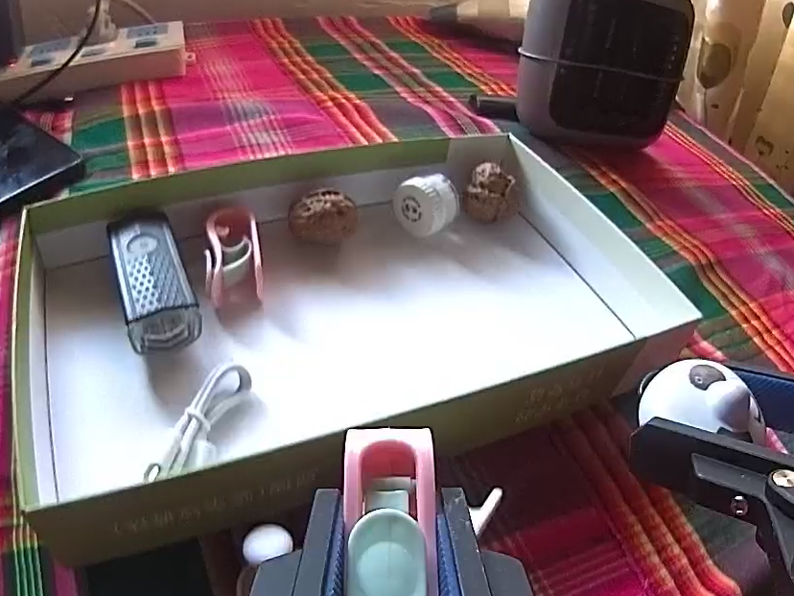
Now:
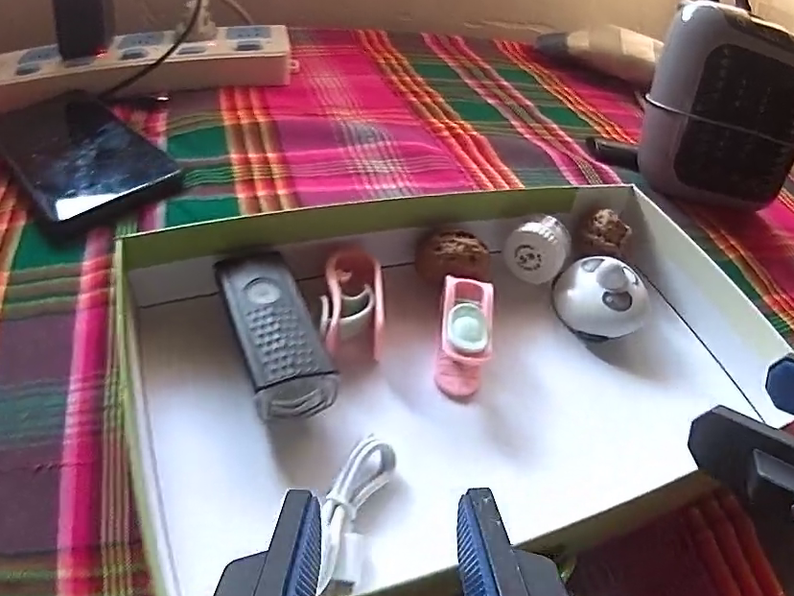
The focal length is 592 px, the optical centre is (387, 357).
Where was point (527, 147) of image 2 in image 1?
[408, 108]
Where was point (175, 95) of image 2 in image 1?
[81, 95]
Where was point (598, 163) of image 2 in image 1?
[478, 117]
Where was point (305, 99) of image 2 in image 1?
[199, 86]
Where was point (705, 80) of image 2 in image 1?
[571, 25]
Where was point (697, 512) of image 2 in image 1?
[570, 419]
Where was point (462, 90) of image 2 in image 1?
[350, 64]
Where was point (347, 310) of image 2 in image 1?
[228, 259]
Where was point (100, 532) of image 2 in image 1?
[10, 466]
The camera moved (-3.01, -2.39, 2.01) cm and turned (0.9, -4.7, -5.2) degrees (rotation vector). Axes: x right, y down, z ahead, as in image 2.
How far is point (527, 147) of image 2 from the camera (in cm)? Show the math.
Same point in image 1: (408, 108)
Lens distortion: too large to triangulate
Depth ≈ 35.3 cm
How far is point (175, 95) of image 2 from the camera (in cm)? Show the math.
Same point in image 1: (81, 95)
Lens distortion: too large to triangulate
Depth ≈ 35.5 cm
